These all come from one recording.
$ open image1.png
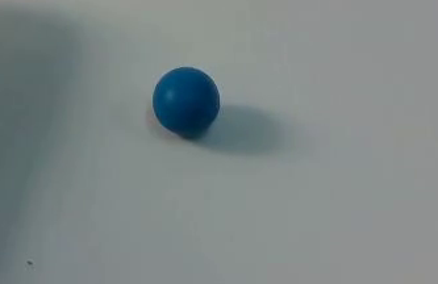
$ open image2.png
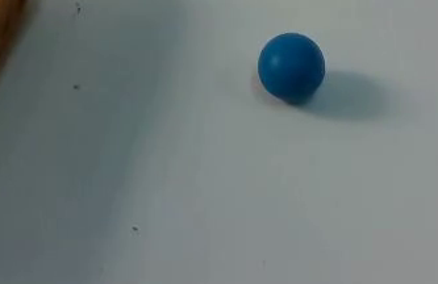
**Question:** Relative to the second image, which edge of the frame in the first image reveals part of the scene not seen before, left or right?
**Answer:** right

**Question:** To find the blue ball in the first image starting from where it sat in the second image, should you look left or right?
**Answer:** left

